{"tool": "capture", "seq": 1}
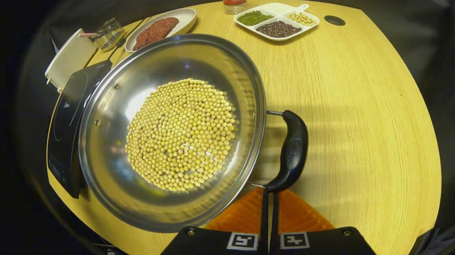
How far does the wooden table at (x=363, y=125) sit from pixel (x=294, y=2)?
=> 45.9cm.
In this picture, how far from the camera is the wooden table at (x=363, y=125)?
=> 17.6cm.
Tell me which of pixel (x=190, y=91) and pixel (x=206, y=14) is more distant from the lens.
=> Pixel (x=206, y=14).
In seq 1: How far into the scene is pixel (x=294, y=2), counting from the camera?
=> 34.1cm.
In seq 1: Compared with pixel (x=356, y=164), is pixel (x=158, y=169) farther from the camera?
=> Yes.
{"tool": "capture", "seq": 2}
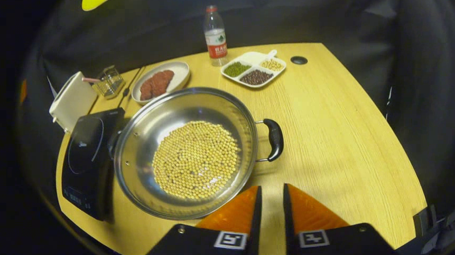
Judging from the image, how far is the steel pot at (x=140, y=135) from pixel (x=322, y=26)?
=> 69.8cm.
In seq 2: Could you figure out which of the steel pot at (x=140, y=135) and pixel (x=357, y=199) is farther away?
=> The steel pot at (x=140, y=135).
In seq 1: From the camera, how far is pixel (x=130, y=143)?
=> 23.9cm.
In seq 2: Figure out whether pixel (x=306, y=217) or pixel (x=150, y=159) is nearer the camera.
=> Pixel (x=306, y=217).
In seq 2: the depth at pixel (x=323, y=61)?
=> 43.7cm.
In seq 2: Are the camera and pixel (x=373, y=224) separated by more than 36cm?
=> No.
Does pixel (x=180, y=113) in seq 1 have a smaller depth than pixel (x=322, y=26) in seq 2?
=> Yes.
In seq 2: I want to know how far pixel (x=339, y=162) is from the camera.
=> 24.7cm.
